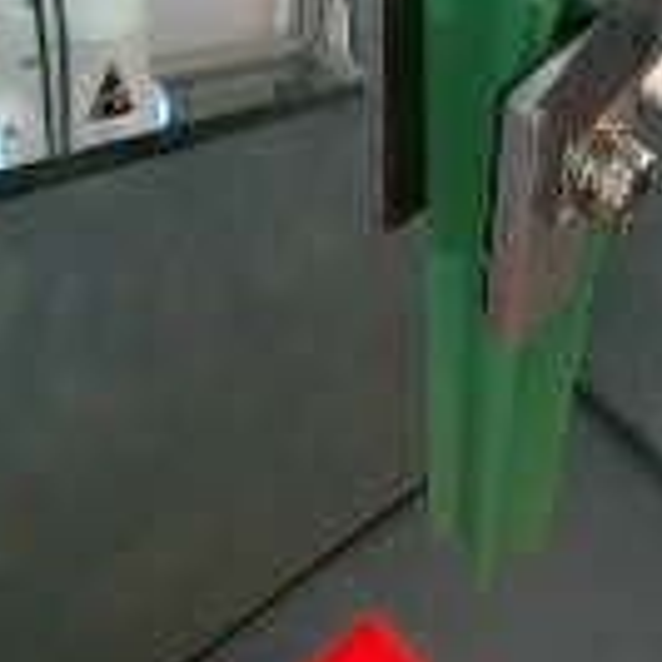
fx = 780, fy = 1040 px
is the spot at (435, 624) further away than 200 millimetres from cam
yes
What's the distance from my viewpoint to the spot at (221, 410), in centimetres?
46.7 centimetres
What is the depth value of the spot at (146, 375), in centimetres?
44.4 centimetres
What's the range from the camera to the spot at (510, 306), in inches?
4.9 inches
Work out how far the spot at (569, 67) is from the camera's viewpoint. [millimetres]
108 millimetres
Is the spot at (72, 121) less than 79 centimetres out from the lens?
yes
